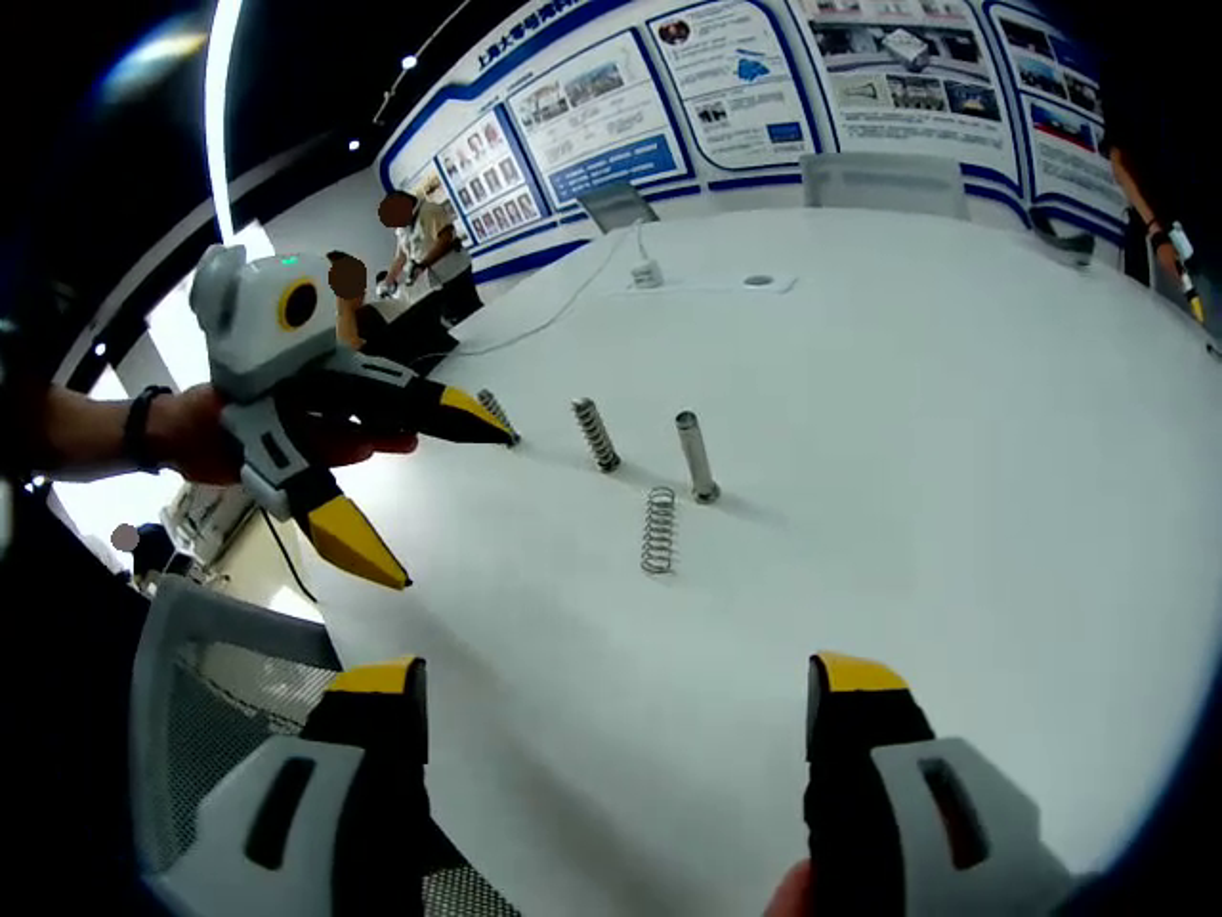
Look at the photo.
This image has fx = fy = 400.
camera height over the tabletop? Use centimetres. 17.7
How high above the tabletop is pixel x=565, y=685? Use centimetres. 0.0
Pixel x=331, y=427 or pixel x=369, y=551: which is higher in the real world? pixel x=331, y=427
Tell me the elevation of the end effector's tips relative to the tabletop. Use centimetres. 5.2
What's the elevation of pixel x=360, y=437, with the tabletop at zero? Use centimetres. 11.2
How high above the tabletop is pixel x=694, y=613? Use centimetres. 0.0
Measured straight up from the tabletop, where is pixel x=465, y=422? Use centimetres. 8.8
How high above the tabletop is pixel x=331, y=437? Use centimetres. 12.4
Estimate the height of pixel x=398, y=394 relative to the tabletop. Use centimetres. 12.1
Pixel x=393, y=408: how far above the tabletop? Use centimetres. 11.6
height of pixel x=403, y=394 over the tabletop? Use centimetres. 11.9
